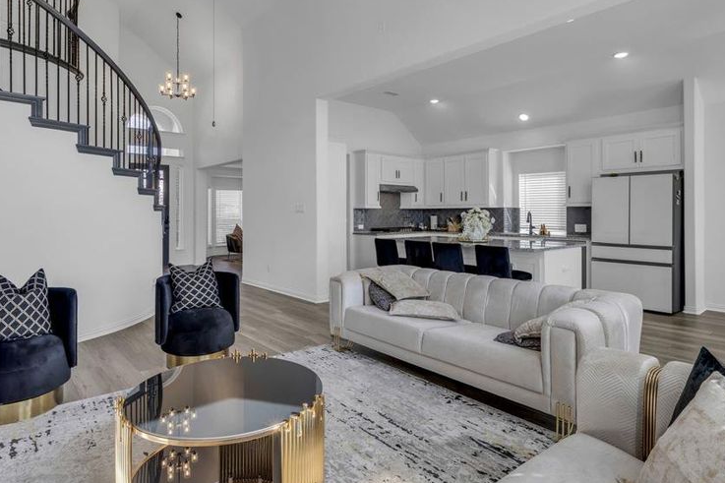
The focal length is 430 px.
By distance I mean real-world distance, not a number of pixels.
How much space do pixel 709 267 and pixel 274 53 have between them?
6667 mm

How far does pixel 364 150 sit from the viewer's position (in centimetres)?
746

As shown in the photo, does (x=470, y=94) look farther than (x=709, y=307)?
Yes

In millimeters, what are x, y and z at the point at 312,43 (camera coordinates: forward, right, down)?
(5892, -704, -2761)

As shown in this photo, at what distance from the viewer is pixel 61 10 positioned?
5345 millimetres

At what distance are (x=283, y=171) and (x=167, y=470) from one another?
4914mm

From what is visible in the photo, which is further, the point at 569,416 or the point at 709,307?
the point at 709,307

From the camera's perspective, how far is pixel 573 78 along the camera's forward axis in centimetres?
615

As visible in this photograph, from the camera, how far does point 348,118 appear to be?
24.8 feet

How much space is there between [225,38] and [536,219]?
660 centimetres

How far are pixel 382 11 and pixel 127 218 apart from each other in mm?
3721

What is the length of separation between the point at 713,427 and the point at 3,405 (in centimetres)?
346

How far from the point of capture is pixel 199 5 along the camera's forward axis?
7283 mm

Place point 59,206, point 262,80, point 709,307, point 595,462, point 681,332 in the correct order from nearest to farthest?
point 595,462 → point 59,206 → point 681,332 → point 709,307 → point 262,80

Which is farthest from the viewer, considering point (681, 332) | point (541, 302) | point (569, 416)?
point (681, 332)

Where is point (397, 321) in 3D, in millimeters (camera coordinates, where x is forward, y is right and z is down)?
(3489, 274, 624)

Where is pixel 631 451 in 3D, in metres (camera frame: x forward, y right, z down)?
(1.66, 0.97, 0.75)

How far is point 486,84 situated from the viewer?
260 inches

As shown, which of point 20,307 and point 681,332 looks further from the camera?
point 681,332

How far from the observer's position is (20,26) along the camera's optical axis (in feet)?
16.0

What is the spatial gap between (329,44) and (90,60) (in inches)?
181

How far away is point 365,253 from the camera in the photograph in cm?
701

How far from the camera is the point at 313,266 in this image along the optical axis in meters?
6.12
